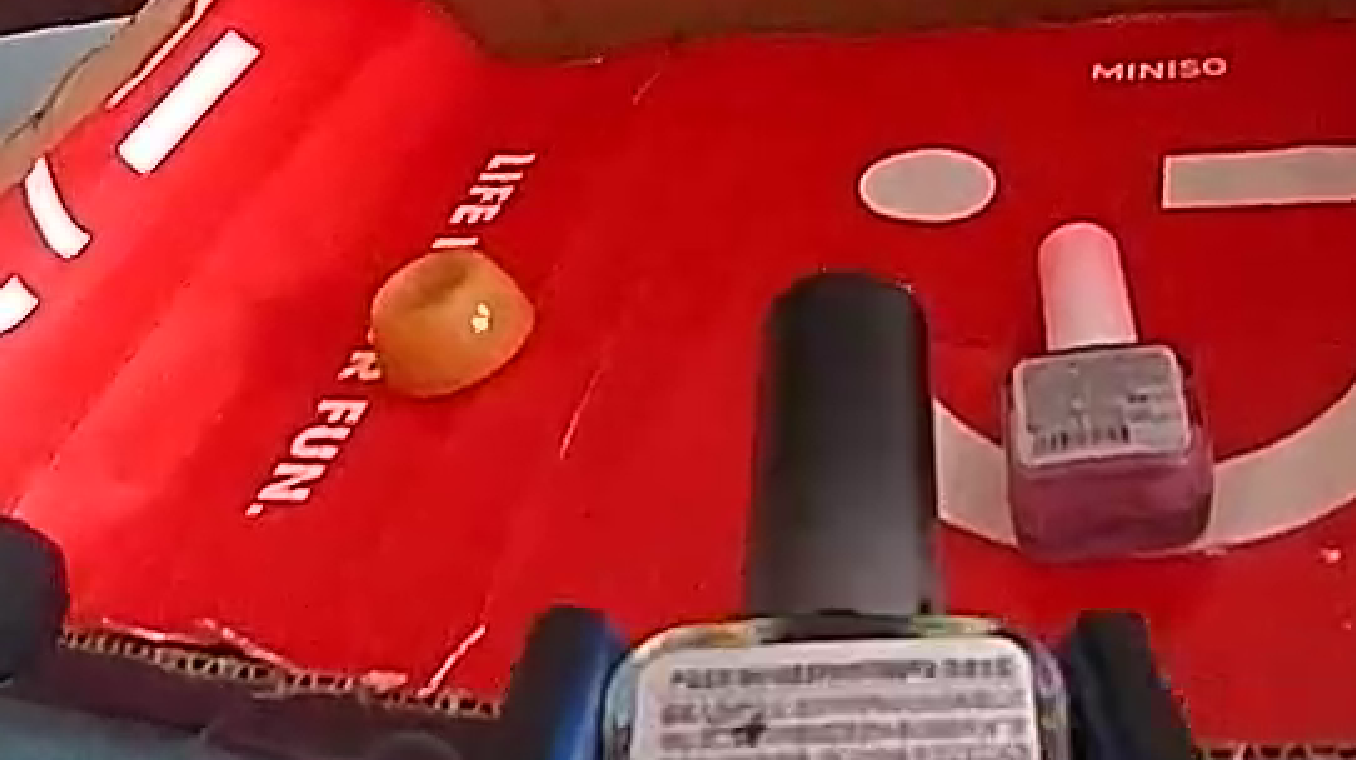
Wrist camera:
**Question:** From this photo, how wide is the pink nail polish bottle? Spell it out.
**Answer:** three centimetres

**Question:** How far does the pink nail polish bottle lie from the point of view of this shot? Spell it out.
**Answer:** twenty-five centimetres

